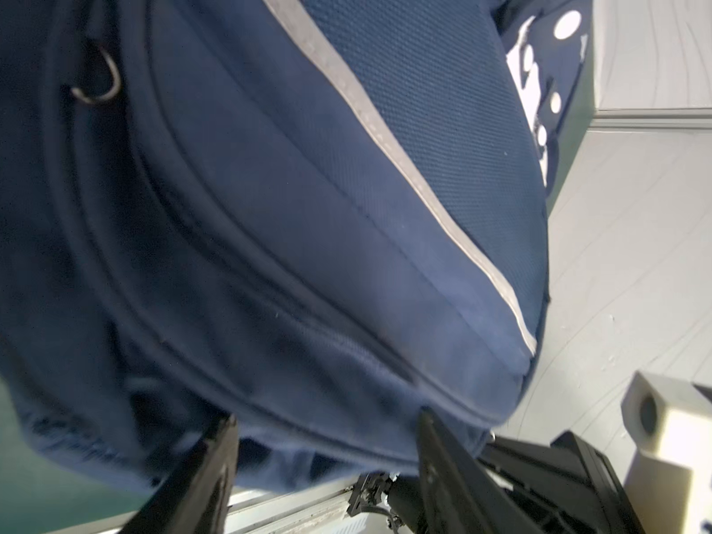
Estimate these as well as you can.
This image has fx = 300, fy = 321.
The real-world distance between point (x=676, y=339) and point (x=461, y=200) is approximately 0.71 m.
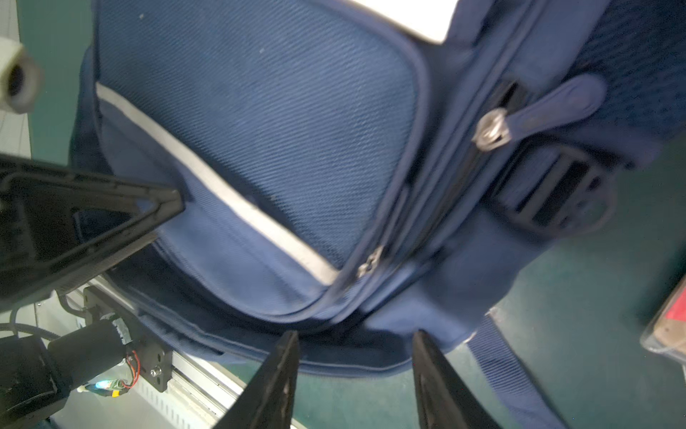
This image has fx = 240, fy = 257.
The real-world distance between point (x=373, y=27) and point (x=362, y=171) is approximately 0.05 m.
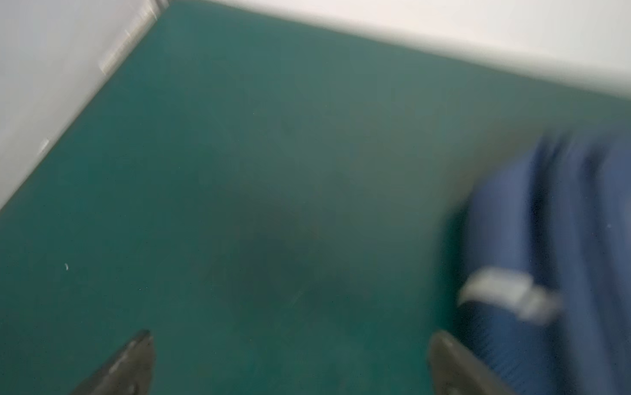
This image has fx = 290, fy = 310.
The real-world distance between point (x=37, y=19) and point (x=105, y=296) is approximately 0.23 m.
